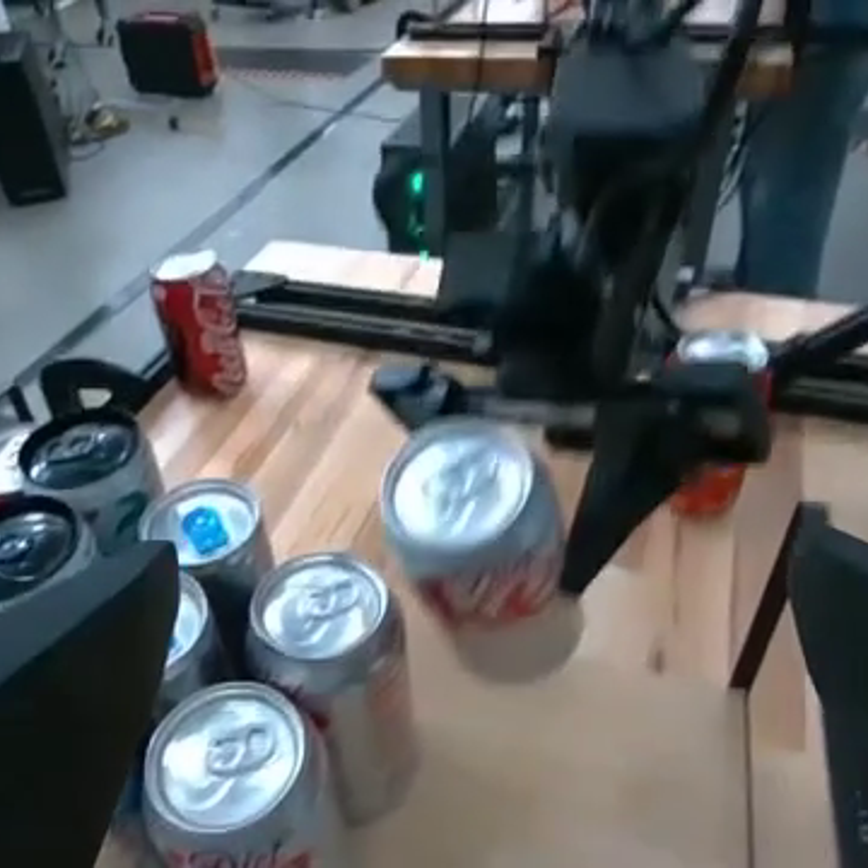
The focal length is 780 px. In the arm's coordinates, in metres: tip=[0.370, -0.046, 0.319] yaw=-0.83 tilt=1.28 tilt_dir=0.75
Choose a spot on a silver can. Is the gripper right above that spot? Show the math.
Silver can: at (88, 459)
Going straight down, the gripper lands: below the picture
Error right in the picture ≈ -0.147 m
Error up in the picture ≈ 0.193 m
Picture right, in the arm's axes = (cos(yaw), sin(yaw)) = (cos(-0.83), sin(-0.83)) = (0.675, -0.738)
Picture up, in the arm's axes = (-sin(yaw), cos(yaw)) = (0.738, 0.675)
Move = error right × picture right + error up × picture up = -0.147 × (0.675, -0.738) + 0.193 × (0.738, 0.675) = (0.043, 0.239) m
New position = tip + move = (0.370, -0.046) + (0.043, 0.239) = (0.413, 0.193) m
Distance to move = √(0.043² + 0.239²) = 0.243 m
Lined up (within 0.02 m)? 0.243 ≥ 0.02, so no
